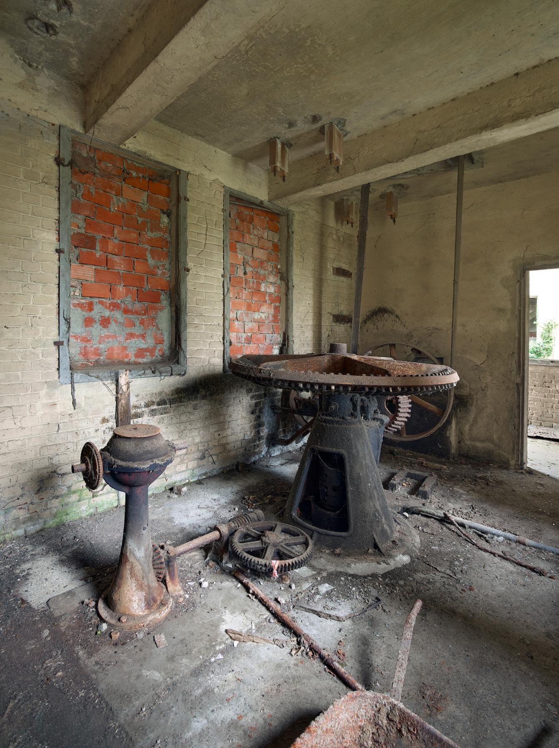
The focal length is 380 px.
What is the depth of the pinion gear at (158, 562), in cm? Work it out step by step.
Opposite edges: (158, 545), (158, 580)
Physical span ≈ 19.1 cm
Span in the image = 580 - 545 = 35 px
Depth = focal length · physical span / span in the image = 380 · 19.1 / 35 = 207.4 cm
